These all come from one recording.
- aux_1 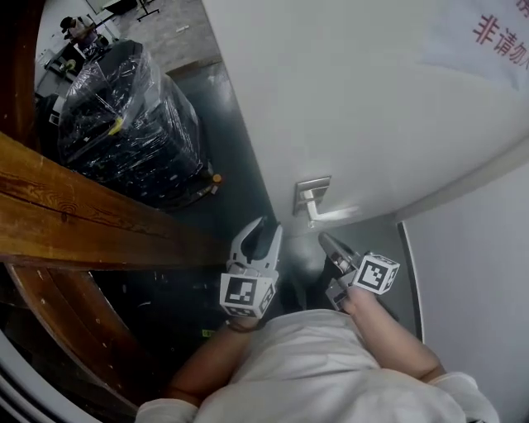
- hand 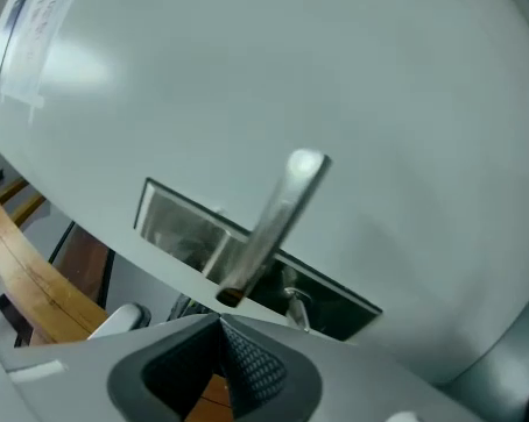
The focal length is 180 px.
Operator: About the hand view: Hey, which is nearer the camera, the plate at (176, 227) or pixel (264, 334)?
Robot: pixel (264, 334)
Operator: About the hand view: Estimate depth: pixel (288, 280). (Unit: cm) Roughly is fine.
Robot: roughly 19 centimetres
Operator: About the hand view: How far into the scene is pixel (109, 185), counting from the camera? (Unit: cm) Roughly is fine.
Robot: roughly 16 centimetres
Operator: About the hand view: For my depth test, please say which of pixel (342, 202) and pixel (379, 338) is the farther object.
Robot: pixel (379, 338)
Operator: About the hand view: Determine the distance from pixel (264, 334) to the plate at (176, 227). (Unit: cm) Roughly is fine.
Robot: roughly 14 centimetres
